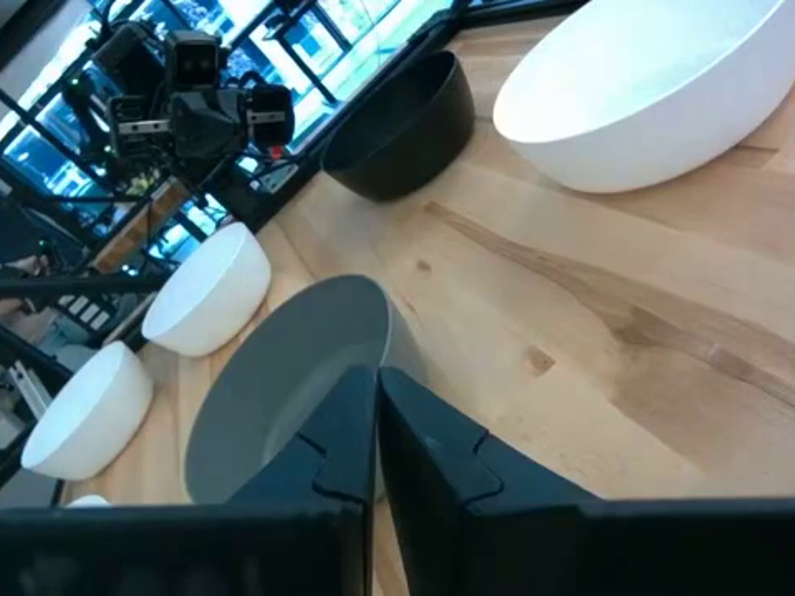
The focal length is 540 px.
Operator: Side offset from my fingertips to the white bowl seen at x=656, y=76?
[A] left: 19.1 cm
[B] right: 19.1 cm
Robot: B
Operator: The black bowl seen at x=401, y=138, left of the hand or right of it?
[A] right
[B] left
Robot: A
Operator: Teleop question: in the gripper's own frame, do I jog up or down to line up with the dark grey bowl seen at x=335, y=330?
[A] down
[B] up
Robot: A
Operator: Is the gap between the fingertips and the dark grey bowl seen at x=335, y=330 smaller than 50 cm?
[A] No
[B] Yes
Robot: B
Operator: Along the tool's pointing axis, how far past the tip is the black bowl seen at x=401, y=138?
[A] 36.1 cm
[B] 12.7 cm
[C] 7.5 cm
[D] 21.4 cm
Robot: A
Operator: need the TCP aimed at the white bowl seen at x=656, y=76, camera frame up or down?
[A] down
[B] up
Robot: B
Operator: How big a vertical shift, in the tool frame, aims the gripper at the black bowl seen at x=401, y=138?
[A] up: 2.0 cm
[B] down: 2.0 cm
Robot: A
